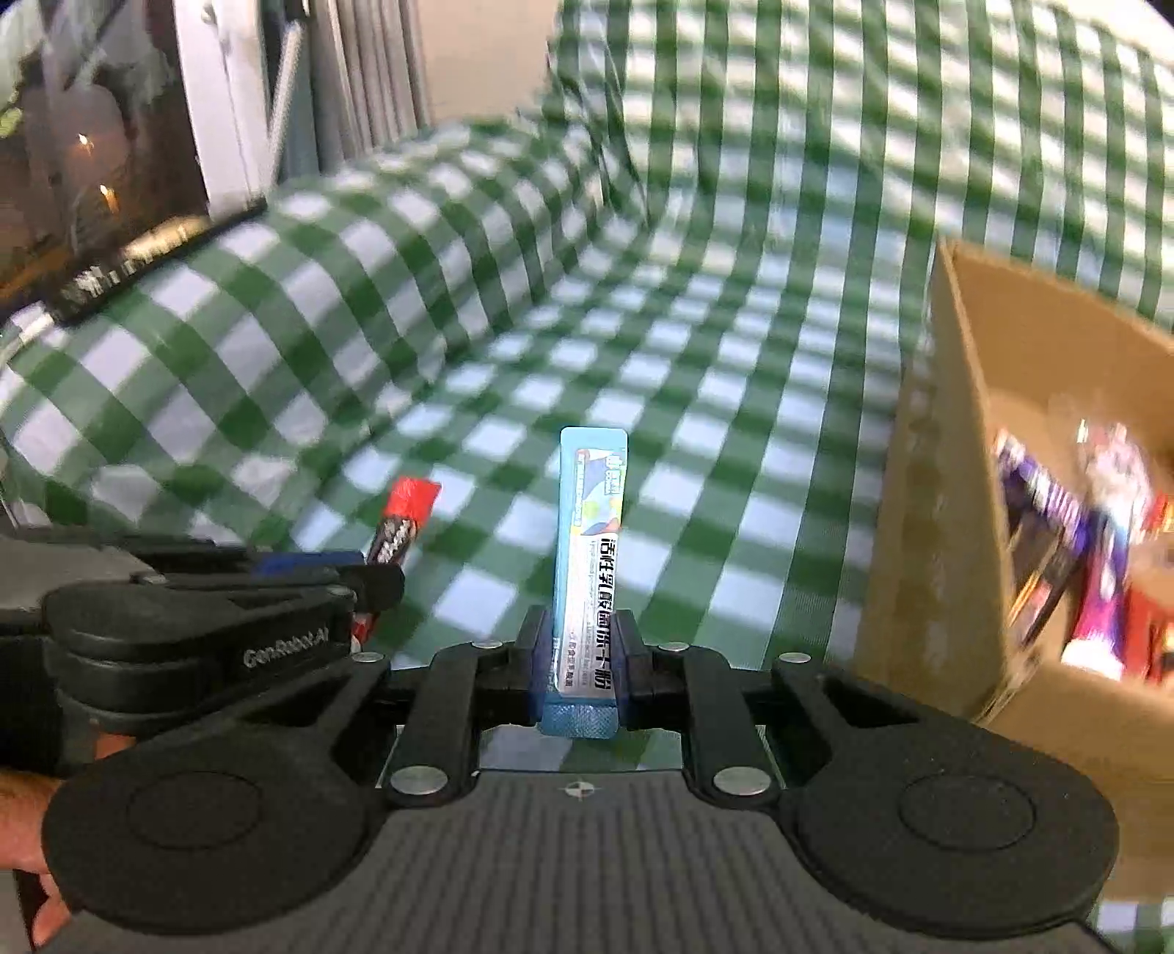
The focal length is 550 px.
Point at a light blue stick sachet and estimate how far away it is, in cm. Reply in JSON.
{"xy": [593, 455], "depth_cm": 17.4}
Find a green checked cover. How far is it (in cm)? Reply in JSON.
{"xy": [690, 249], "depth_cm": 56.2}
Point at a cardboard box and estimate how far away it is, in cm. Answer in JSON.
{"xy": [1017, 336], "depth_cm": 29.7}
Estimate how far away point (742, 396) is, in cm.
38.8
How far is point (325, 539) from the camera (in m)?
0.302
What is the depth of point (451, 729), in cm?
6.8
